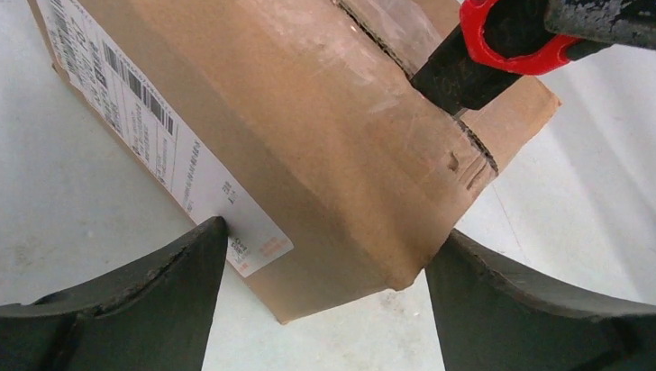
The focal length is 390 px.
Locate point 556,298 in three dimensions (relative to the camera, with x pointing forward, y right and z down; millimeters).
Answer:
(72, 43, 21)

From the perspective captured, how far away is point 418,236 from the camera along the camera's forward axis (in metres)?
0.097

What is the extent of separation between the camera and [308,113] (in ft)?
0.321

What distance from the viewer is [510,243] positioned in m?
0.264

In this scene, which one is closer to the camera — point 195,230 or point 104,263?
point 195,230

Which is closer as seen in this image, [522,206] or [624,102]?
[522,206]

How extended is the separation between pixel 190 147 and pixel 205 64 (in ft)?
0.122

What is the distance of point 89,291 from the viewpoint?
3.13 inches

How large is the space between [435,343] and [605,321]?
175 millimetres

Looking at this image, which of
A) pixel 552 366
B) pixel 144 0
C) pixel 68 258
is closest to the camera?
pixel 552 366

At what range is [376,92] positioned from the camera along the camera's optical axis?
10.6cm

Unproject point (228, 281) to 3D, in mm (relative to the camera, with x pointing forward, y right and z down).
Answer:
(185, -47, 46)

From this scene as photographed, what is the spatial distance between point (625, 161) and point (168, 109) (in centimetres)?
42.0

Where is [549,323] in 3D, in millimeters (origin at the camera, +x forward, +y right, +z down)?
(64, 37, 23)

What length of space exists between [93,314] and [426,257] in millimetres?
71

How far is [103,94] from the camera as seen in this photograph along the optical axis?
15.7cm

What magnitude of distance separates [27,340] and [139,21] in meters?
0.078

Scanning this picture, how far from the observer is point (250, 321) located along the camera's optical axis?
181mm

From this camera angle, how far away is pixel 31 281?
15.7cm

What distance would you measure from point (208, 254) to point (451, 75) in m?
0.091

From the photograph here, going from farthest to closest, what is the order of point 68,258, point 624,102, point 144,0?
1. point 624,102
2. point 68,258
3. point 144,0

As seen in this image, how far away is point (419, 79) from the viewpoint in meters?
0.108
